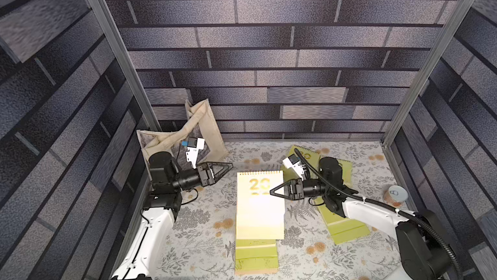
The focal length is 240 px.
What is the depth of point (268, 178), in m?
0.76
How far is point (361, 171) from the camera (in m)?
1.11
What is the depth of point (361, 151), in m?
1.19
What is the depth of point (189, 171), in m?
0.67
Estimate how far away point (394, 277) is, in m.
0.58
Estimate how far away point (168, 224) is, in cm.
55.7
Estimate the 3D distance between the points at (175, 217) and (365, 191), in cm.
80.9
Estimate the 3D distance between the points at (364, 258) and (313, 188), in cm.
36.9
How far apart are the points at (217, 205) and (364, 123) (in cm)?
83.5
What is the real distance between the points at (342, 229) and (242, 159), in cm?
55.0
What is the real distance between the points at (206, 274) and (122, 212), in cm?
42.4
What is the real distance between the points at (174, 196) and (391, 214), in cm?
52.1
